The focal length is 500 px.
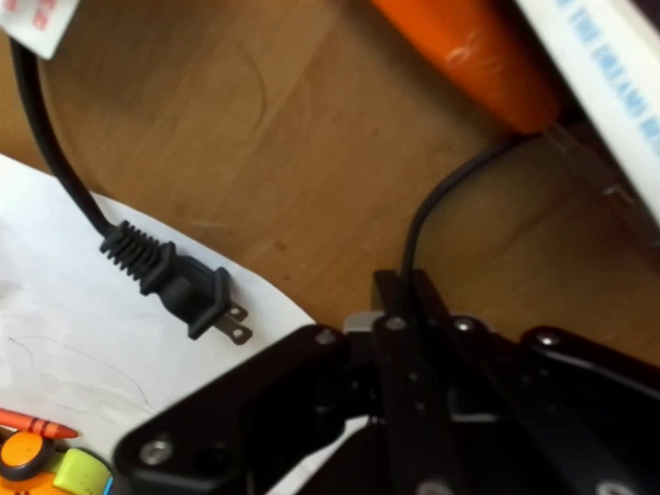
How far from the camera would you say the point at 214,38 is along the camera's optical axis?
0.129m

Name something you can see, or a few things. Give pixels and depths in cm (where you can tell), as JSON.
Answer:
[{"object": "black two-prong plug", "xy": [187, 292], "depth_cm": 16.8}, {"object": "cable", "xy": [412, 236]}]

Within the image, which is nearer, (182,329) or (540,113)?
(540,113)

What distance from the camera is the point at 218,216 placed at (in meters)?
0.169

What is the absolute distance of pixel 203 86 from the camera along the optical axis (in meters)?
0.138

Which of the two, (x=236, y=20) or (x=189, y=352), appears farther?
(x=189, y=352)

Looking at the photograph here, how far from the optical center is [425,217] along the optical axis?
0.158 metres

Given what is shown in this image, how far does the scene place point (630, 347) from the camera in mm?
190

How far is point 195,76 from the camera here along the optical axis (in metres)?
0.136

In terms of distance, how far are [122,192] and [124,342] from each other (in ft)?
0.255

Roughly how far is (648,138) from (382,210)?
7.8 centimetres

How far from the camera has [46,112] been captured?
0.147 metres

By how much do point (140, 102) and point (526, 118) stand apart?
0.104 m

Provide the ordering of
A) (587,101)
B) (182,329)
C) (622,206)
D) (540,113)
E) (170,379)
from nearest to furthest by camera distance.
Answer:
(587,101) → (540,113) → (622,206) → (182,329) → (170,379)

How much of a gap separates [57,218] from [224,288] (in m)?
0.063

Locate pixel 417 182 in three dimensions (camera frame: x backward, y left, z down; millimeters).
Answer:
(-152, -26, -19)

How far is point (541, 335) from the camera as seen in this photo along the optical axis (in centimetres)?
12.3

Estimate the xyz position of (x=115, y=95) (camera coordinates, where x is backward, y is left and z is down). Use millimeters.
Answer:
(-143, 62, -44)
